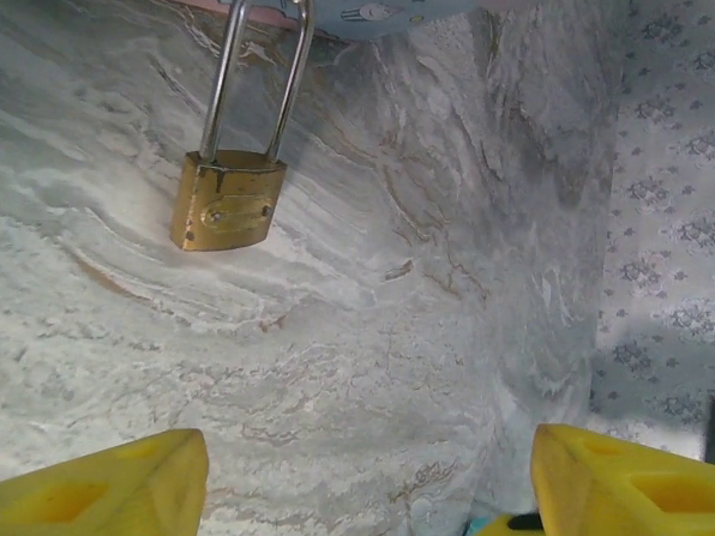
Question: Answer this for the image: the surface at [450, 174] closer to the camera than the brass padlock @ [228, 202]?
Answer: no

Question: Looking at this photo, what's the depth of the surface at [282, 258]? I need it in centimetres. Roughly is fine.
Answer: 17

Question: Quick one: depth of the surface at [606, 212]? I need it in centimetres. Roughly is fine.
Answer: 58

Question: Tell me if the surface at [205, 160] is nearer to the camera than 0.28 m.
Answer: yes

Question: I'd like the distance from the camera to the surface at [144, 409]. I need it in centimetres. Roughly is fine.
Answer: 13

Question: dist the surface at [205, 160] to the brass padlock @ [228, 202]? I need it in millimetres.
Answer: 13

